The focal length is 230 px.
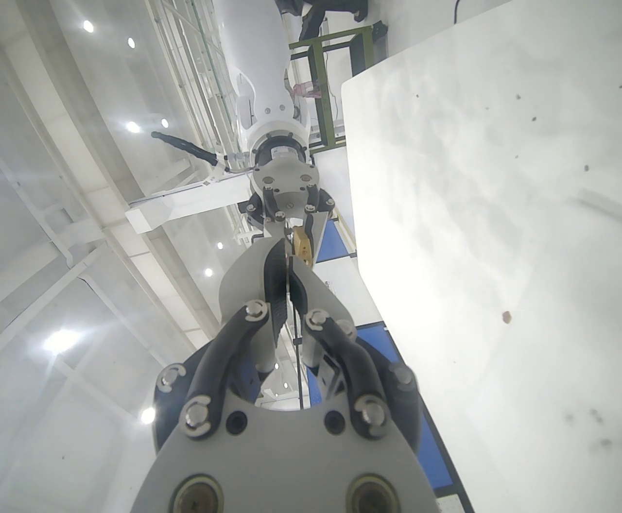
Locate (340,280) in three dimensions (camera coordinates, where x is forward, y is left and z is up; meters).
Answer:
(3.443, -0.688, -0.316)

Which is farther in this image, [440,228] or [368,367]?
[440,228]

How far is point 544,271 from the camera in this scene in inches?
6.30

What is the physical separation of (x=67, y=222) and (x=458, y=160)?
13.642 ft

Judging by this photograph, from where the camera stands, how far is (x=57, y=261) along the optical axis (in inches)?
105.27

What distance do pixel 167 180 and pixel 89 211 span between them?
1.496 metres

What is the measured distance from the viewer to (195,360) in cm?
8.0

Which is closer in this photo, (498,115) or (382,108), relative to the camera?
(498,115)

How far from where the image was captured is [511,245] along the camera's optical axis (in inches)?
7.35

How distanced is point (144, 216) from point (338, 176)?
3.108 metres

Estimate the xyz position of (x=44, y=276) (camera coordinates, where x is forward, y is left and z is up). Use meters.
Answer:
(2.510, 2.910, -0.199)

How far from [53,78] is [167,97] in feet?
6.053

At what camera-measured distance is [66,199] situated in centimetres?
292.4

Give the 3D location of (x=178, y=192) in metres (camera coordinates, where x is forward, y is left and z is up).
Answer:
(3.570, 1.804, 1.033)

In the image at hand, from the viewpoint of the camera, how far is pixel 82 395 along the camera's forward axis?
2.588 meters

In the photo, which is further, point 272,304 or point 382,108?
point 382,108

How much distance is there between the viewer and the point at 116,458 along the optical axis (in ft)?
9.085

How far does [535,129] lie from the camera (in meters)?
0.144

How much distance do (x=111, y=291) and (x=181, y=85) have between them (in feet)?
12.376

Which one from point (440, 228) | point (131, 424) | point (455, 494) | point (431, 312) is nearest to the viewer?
point (440, 228)

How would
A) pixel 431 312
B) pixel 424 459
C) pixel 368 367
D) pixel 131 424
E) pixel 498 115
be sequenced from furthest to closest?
pixel 131 424 → pixel 424 459 → pixel 431 312 → pixel 498 115 → pixel 368 367

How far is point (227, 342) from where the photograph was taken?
0.080 m

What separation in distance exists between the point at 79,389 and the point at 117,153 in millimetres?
3418
